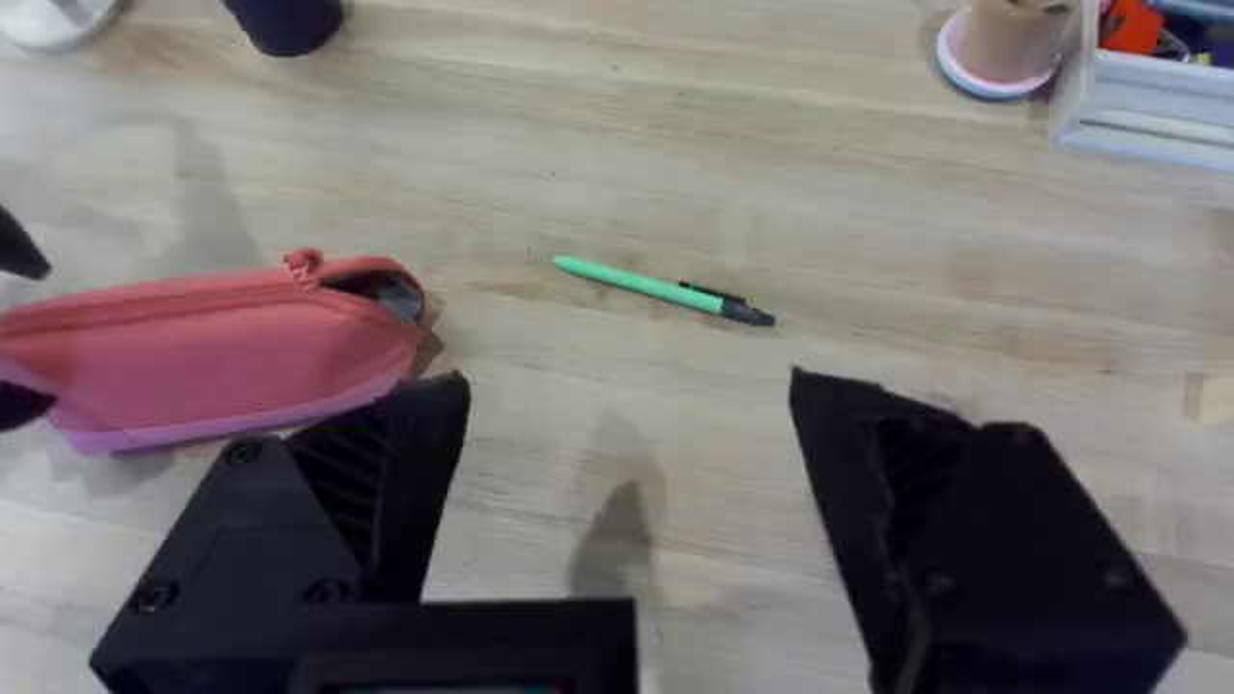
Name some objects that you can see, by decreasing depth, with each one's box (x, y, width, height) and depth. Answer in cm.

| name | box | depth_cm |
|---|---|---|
| white wooden box | [1049, 0, 185, 172] | 46.1 |
| green pen | [553, 256, 222, 70] | 44.3 |
| pink pencil case | [0, 249, 424, 204] | 37.7 |

